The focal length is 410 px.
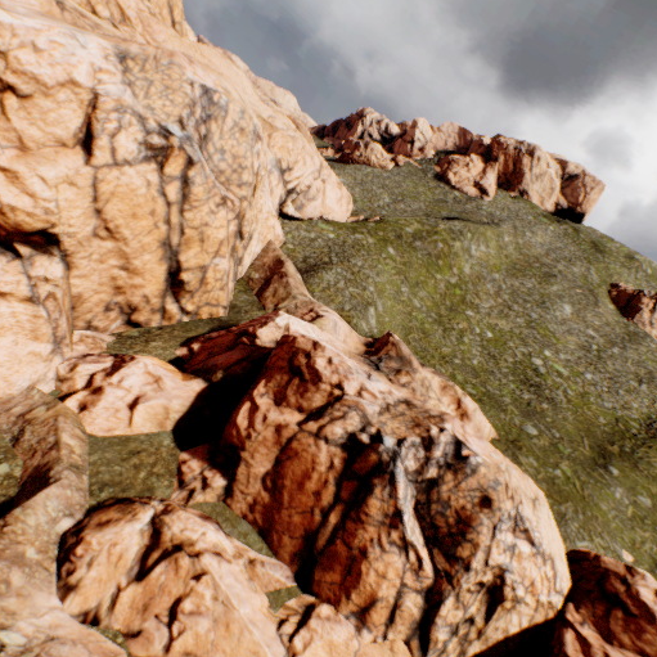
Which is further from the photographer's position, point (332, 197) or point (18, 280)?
point (332, 197)

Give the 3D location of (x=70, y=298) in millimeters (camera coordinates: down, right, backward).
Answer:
(-1532, -13343, -21890)

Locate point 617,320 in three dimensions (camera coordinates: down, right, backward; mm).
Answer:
(-1156, 43033, -59439)

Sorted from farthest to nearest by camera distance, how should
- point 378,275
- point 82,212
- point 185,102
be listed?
1. point 378,275
2. point 185,102
3. point 82,212

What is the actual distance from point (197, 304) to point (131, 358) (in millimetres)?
7139

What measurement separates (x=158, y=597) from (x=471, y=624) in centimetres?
1178

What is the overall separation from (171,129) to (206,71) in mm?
7290

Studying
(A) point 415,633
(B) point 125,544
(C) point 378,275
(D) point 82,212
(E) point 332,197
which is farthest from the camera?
(E) point 332,197

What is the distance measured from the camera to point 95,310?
2391cm

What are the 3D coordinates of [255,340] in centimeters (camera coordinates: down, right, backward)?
(70, -435, -2494)

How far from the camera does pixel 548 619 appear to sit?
16.6 metres

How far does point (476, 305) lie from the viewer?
4947 centimetres

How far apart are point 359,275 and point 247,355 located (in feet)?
62.3

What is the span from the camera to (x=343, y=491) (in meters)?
17.1

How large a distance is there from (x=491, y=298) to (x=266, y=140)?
32600 millimetres

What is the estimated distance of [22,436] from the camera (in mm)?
17529

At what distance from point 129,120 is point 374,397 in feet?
59.9

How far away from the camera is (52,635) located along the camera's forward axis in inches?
473

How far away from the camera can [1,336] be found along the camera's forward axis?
62.4ft

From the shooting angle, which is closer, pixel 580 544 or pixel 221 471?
pixel 221 471

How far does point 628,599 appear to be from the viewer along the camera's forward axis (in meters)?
16.8

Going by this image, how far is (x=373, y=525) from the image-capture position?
16.1m
